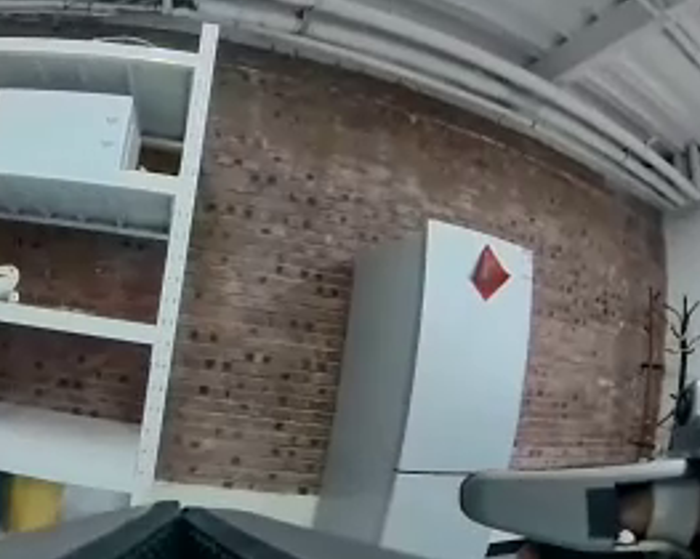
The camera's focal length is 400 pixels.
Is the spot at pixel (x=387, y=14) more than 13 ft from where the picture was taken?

no

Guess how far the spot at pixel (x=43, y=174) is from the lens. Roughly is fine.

3 ft

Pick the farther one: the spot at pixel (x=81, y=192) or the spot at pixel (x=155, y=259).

the spot at pixel (x=155, y=259)

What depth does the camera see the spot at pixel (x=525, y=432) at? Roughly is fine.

8 ft

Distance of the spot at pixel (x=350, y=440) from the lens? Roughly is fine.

5 ft

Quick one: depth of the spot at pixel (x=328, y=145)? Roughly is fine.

7 ft

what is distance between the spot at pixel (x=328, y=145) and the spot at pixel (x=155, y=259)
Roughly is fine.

3 ft

